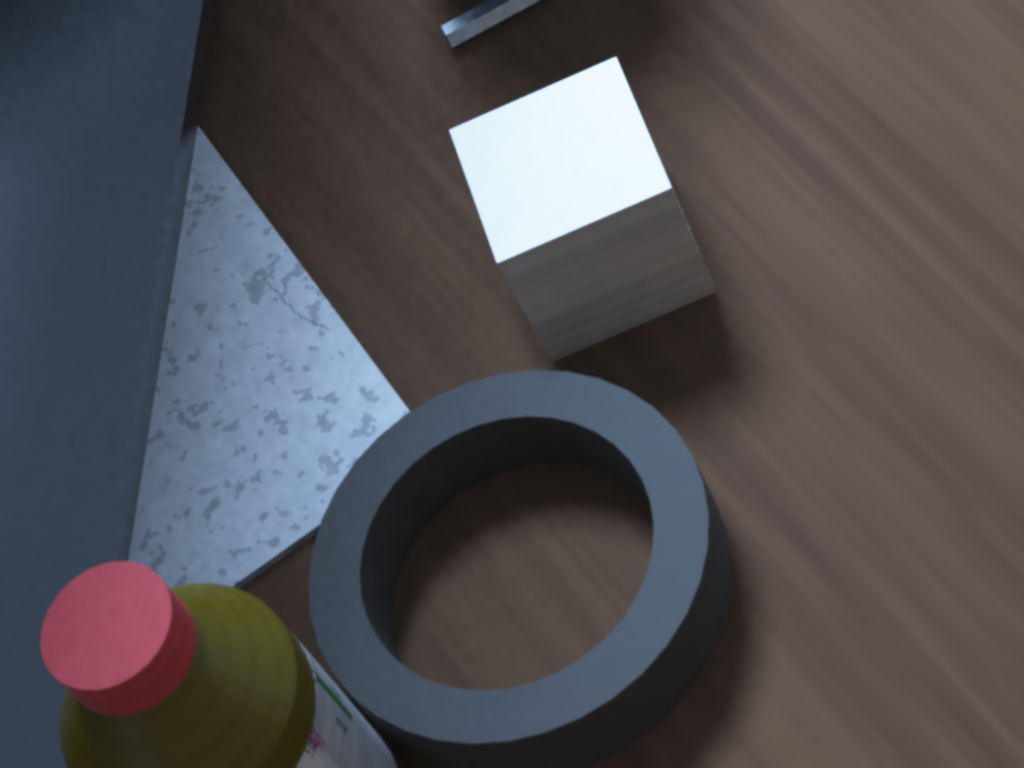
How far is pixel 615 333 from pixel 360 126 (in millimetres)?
117

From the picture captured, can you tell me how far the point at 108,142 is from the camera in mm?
763

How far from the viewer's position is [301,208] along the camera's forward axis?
742 millimetres

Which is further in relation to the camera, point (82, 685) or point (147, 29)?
point (147, 29)

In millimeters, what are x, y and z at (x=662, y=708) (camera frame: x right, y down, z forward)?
(36, 78, 617)

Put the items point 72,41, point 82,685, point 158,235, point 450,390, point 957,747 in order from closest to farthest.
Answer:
point 82,685 → point 957,747 → point 450,390 → point 158,235 → point 72,41

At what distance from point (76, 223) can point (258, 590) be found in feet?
0.456

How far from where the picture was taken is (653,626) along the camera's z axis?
1.992 feet

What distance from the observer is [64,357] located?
0.724 meters

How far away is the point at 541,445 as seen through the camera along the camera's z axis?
66.2cm

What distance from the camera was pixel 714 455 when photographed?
0.655m

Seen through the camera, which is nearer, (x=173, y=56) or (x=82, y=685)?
(x=82, y=685)

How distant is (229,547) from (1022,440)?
8.27 inches

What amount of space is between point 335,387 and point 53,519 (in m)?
0.084

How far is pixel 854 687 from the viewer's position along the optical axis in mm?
610

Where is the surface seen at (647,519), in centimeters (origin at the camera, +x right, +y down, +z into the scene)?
(3.4, 3.4, 65.2)

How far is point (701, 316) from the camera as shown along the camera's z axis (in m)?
0.679
